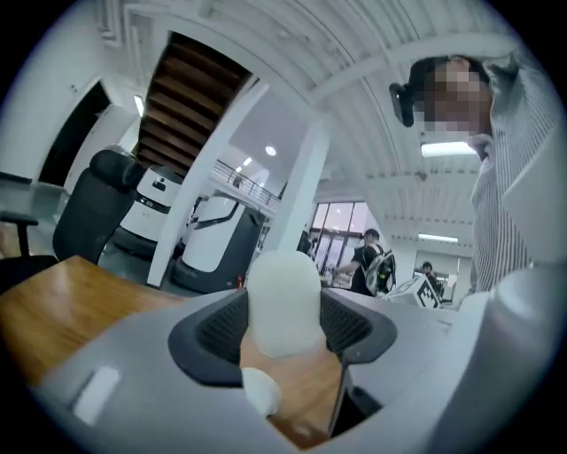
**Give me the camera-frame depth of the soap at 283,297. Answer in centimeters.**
Approx. 8.9 cm

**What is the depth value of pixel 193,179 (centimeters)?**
Approx. 90.0 cm

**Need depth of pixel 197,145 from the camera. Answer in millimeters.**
Approx. 1867 mm

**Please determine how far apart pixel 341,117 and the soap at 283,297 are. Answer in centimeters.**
Approx. 217.9 cm

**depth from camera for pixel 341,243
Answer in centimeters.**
Approx. 664.4 cm

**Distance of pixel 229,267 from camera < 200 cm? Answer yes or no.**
Yes

